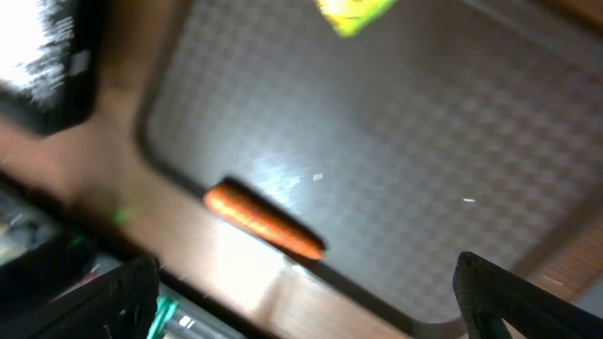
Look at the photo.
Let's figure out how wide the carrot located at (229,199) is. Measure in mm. 34
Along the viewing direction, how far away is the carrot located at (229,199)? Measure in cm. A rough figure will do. 31
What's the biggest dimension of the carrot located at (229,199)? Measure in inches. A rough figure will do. 5
